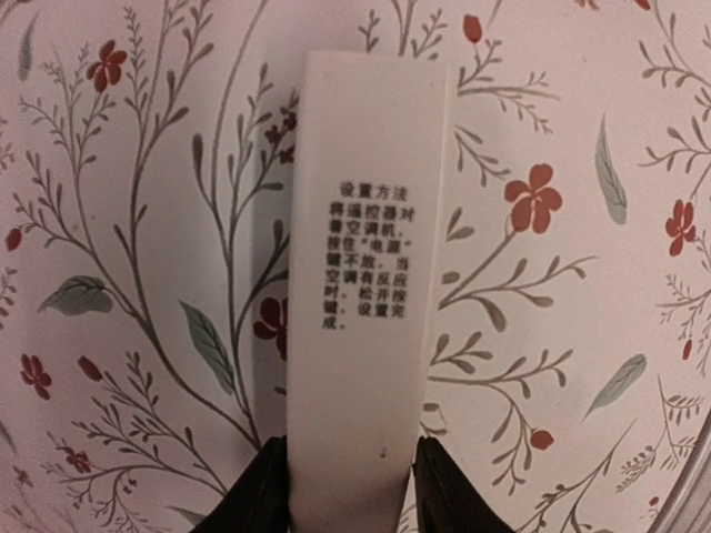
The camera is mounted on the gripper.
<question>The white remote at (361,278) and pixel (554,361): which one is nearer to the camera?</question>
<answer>The nearer to the camera, of the white remote at (361,278) and pixel (554,361), is the white remote at (361,278).</answer>
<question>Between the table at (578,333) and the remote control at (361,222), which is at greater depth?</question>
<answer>Out of the table at (578,333) and the remote control at (361,222), the one further from the camera is the table.</answer>
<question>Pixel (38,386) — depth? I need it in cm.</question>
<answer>Relative to the camera, pixel (38,386) sits at a depth of 9.7 centimetres.</answer>
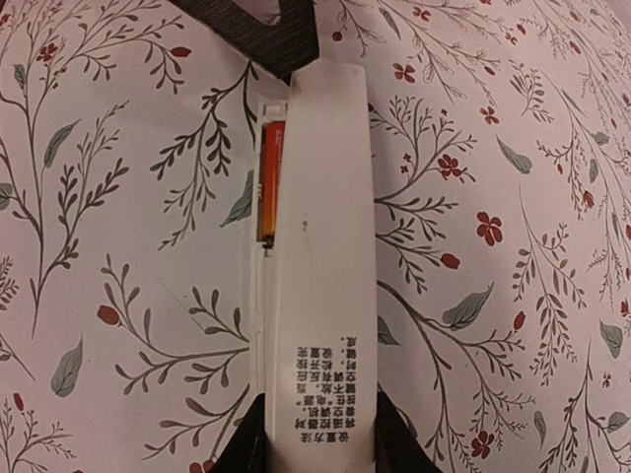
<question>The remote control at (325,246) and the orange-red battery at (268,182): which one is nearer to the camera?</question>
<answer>The nearer to the camera, of the remote control at (325,246) and the orange-red battery at (268,182), is the remote control.</answer>
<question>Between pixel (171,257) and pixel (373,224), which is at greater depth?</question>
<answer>Out of pixel (171,257) and pixel (373,224), the one further from the camera is pixel (171,257).</answer>
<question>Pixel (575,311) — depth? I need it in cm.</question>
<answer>Relative to the camera, pixel (575,311) sits at a depth of 14.6 centimetres.</answer>
